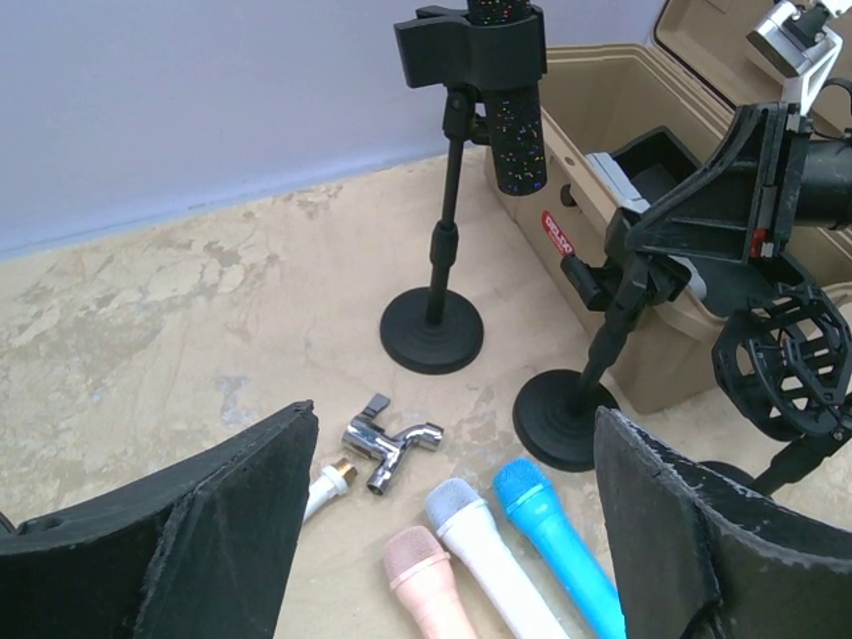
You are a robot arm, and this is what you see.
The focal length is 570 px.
From the fingertips, the distance to the black microphone at x=514, y=103 comes to 29 centimetres.
The gap between the jaw tips and the pink microphone at x=417, y=559 is about 31 centimetres.
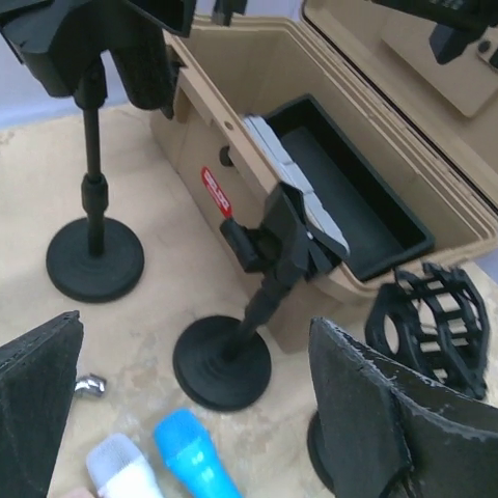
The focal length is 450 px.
From the fingertips, the distance to the microphone at x=184, y=441 comes to 28 centimetres.
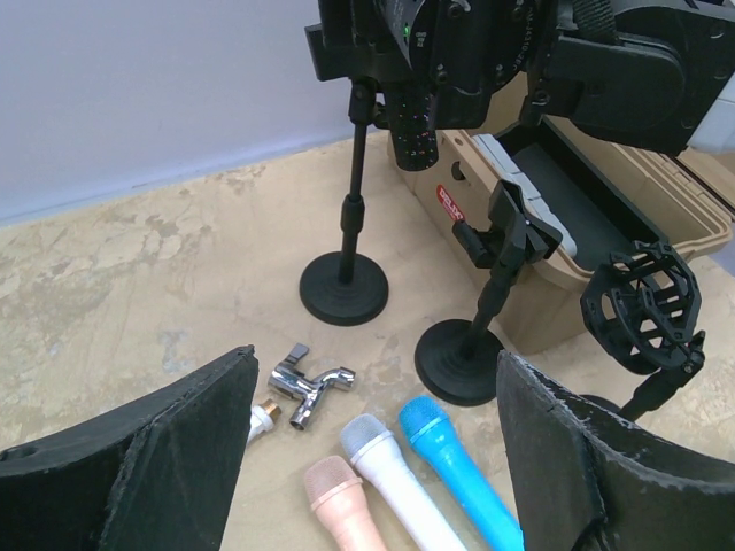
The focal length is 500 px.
From the fingertips, the distance to the pink microphone at x=333, y=484 comes to 32 centimetres.
